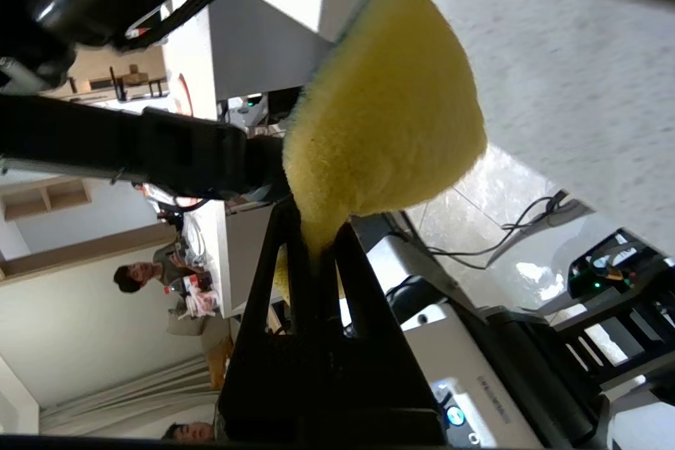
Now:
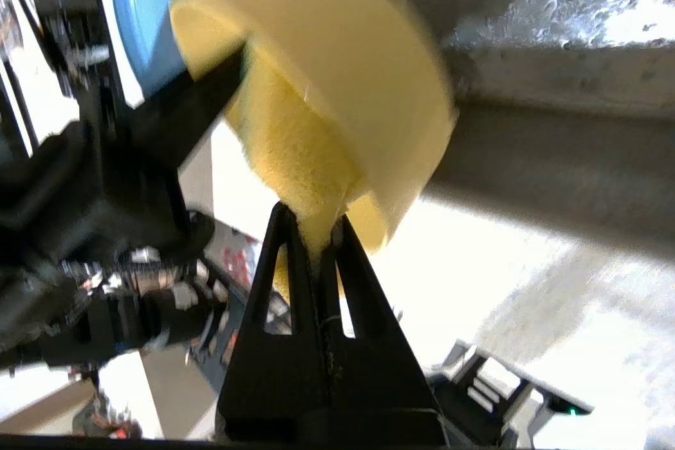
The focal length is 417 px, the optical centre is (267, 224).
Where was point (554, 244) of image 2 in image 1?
out of view
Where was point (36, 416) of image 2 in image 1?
[125, 243]
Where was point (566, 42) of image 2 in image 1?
out of view
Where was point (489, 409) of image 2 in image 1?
[586, 369]
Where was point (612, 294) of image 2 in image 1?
out of view
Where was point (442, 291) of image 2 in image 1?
out of view
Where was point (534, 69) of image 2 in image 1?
out of view
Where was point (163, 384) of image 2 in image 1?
[241, 244]
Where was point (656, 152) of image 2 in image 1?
out of view
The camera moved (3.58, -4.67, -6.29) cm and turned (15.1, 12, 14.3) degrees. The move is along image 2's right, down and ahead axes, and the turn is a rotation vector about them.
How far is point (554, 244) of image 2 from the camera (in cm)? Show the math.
Match in image 1: out of view, so can't triangulate
Depth by eye ≈ 21.2 cm
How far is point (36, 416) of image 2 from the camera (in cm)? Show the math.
Match in image 1: (125, 243)
Lens distortion: small
Corrected for the turn = (125, 243) rotated by (-15.1, -12, -14.3) degrees = (32, 418)
Disparity in x = 32 − 36 = -4 px, too small to triangulate
Depth by eye ≈ 325.5 cm
